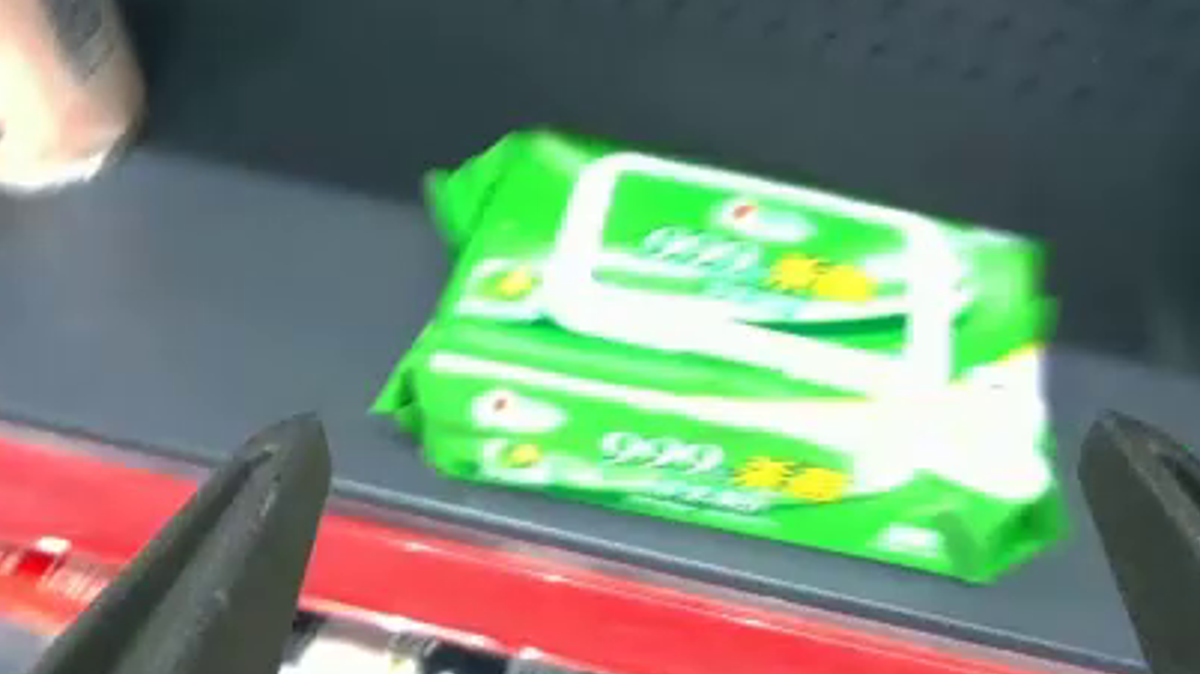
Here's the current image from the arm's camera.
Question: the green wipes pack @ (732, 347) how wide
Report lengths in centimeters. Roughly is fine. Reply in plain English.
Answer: Around 11 cm, I'd say.

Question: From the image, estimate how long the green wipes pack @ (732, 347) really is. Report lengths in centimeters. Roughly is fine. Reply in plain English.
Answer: I'd say 18 cm.

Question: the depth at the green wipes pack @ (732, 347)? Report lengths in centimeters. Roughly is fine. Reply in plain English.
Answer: The depth is 27 cm.

